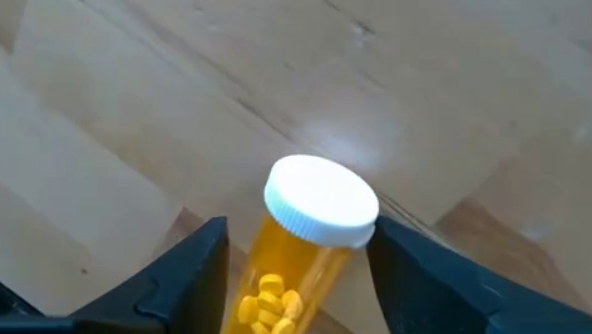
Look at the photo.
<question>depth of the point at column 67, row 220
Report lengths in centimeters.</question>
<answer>13.8 centimeters</answer>
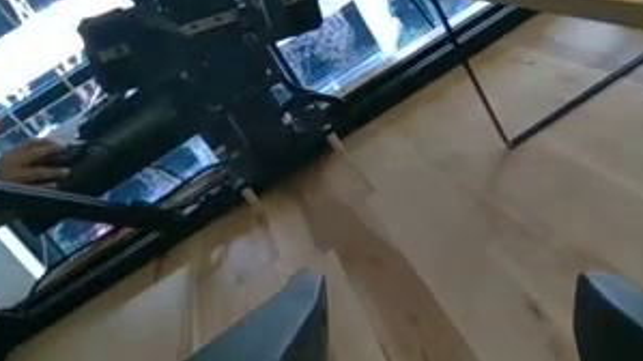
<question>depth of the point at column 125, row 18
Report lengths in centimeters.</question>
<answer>56.9 centimeters</answer>
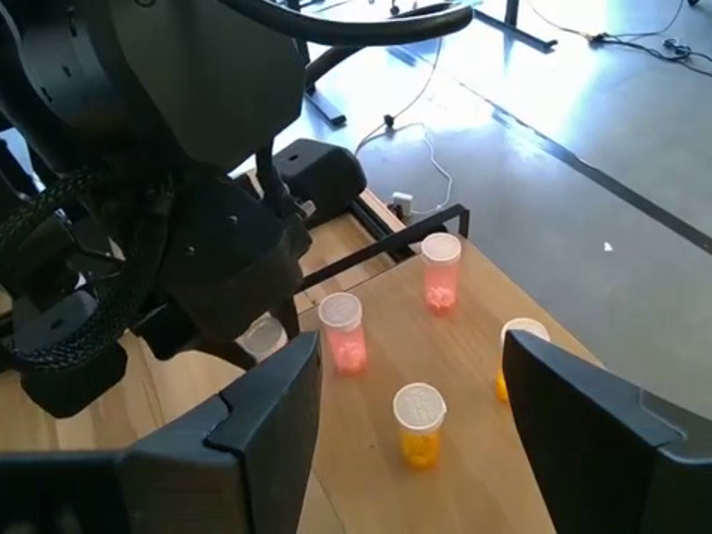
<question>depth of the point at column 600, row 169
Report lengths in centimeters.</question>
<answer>192.8 centimeters</answer>
